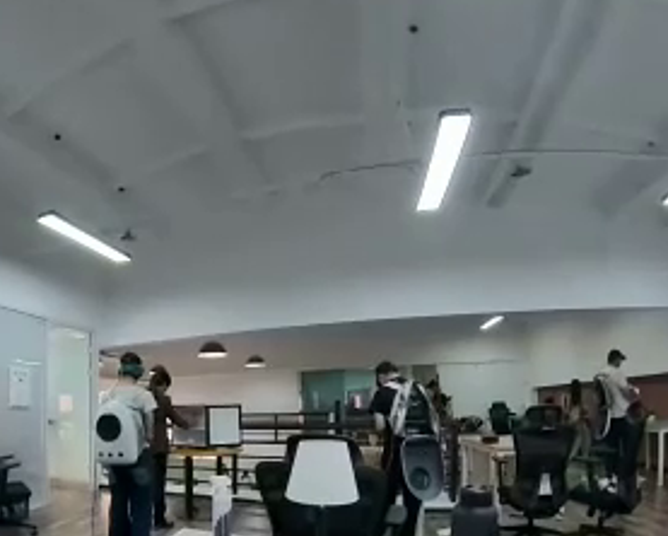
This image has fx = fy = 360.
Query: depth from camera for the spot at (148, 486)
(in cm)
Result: 180.5
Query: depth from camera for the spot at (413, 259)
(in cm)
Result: 447.7
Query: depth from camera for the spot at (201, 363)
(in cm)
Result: 563.6
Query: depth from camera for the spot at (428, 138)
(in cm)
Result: 385.3
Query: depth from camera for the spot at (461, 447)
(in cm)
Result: 437.9
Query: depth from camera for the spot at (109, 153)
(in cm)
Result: 322.1
